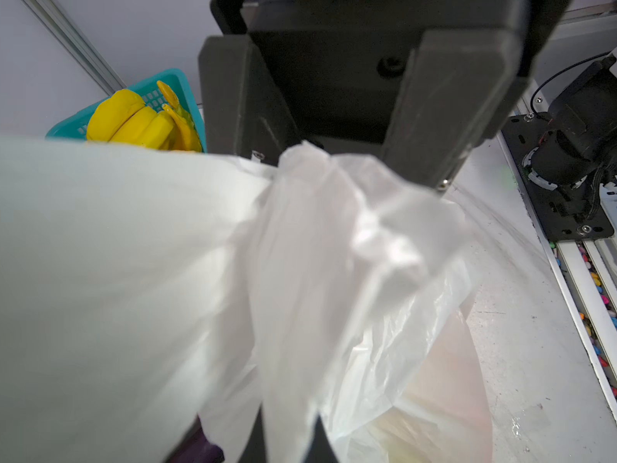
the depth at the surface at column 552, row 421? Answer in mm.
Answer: 301mm
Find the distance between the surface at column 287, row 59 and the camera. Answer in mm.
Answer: 83mm
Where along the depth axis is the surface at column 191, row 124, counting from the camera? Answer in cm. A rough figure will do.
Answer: 41cm
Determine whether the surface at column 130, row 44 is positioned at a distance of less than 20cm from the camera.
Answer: no
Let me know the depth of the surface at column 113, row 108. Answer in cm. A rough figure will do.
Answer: 36cm
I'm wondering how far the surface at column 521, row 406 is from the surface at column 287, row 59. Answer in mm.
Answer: 404mm
